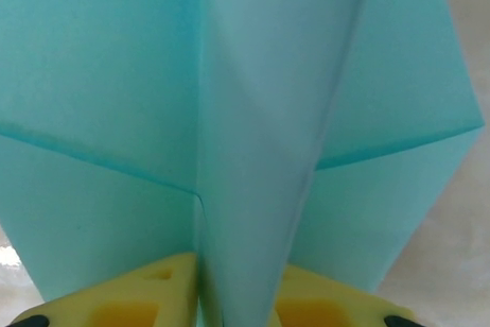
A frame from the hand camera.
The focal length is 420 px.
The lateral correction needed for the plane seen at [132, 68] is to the left.
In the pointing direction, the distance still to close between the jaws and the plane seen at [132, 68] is 16 mm.
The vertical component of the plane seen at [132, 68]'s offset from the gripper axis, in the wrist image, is 42 mm up.
